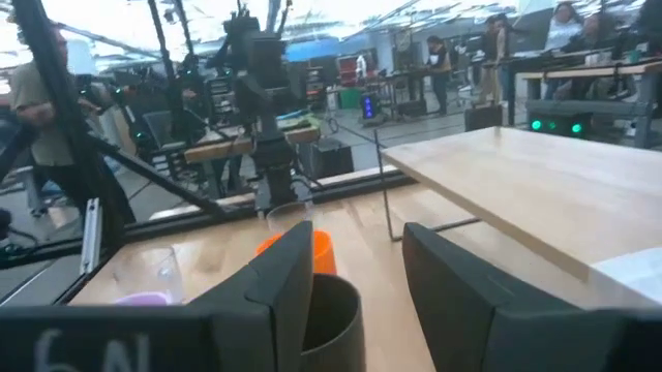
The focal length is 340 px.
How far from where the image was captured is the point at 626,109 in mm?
2701

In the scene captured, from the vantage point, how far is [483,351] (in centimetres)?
6.1

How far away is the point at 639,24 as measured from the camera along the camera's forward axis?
2.693 m

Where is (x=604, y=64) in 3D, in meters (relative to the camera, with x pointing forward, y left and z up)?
(2.871, -2.370, 1.051)

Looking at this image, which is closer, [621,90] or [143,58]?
[621,90]

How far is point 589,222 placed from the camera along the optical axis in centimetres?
20.2

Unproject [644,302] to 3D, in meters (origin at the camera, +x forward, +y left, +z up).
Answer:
(0.145, -0.137, -0.051)

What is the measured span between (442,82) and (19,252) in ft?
14.236

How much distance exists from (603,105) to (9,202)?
5.742 m

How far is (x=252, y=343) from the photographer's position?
1.94 inches

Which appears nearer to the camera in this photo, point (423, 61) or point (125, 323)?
point (125, 323)

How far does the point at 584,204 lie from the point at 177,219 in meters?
0.752

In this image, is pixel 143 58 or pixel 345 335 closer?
pixel 345 335

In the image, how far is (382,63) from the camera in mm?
4154

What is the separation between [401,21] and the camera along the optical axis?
4053 mm

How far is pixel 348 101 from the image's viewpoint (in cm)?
421.8

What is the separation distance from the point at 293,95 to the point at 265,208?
29.1 cm
